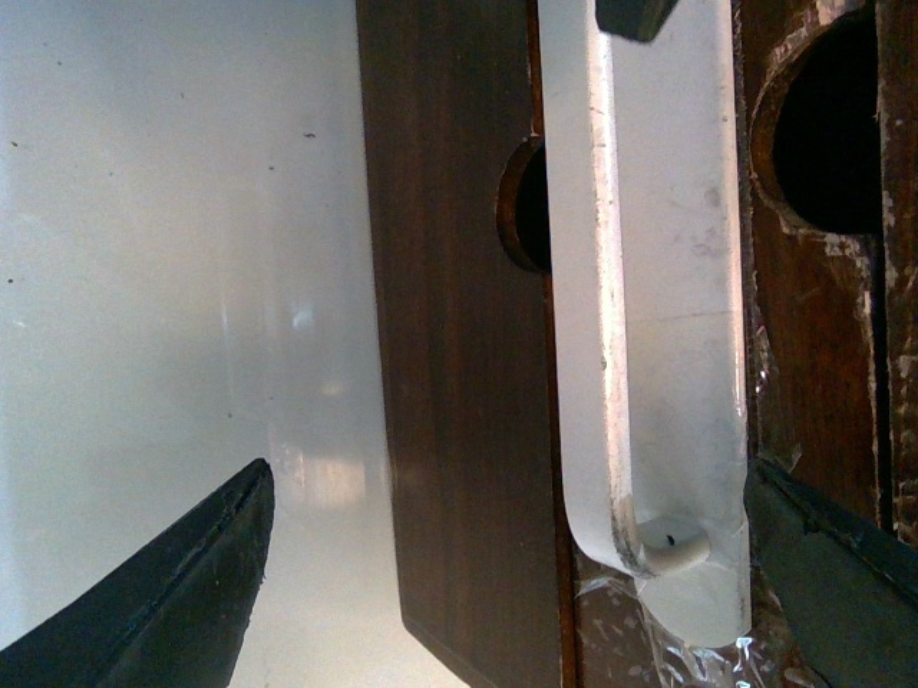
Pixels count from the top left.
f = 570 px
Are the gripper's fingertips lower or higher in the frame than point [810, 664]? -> higher
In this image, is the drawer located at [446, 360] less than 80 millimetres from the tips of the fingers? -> no
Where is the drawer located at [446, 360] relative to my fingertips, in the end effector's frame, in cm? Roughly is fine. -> left: 1 centimetre, down: 4 centimetres and forward: 10 centimetres
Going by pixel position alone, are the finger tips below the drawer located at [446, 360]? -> yes
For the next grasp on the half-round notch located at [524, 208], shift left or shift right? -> right
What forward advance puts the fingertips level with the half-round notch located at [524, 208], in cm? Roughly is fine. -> 9 centimetres
